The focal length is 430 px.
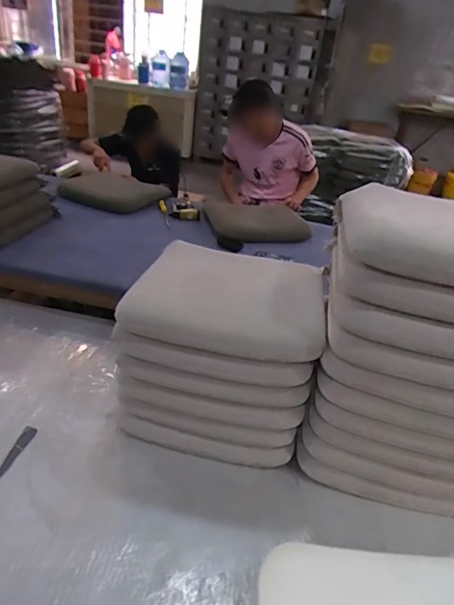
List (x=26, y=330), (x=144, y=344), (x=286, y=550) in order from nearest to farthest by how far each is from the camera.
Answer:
(x=286, y=550) < (x=144, y=344) < (x=26, y=330)

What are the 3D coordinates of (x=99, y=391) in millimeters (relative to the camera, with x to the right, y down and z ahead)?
(-354, 247, 1203)

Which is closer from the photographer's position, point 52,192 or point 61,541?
point 61,541

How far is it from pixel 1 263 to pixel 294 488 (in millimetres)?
1219

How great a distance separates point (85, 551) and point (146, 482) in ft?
0.586

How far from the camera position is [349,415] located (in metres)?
0.891

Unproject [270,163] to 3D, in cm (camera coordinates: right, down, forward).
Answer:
(23.9, -75.5, 235.2)

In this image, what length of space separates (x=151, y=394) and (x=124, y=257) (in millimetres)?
874

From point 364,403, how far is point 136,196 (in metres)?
1.647

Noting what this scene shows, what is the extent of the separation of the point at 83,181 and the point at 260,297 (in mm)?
1599

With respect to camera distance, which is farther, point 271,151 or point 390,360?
point 271,151

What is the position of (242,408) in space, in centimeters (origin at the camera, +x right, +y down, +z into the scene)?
(3.4, 23.3, 94.8)

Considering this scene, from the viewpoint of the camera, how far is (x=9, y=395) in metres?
1.181

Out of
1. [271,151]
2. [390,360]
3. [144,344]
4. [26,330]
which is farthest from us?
[271,151]

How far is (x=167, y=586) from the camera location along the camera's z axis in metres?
0.792

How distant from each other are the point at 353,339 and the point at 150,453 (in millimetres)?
553

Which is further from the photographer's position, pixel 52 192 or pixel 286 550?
pixel 52 192

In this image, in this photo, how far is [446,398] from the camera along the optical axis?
0.799m

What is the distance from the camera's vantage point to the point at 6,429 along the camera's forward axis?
1.061 metres

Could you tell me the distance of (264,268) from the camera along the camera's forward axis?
1056 mm

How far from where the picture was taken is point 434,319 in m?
0.705

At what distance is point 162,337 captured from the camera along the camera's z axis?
2.898 feet

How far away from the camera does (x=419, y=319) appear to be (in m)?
0.718
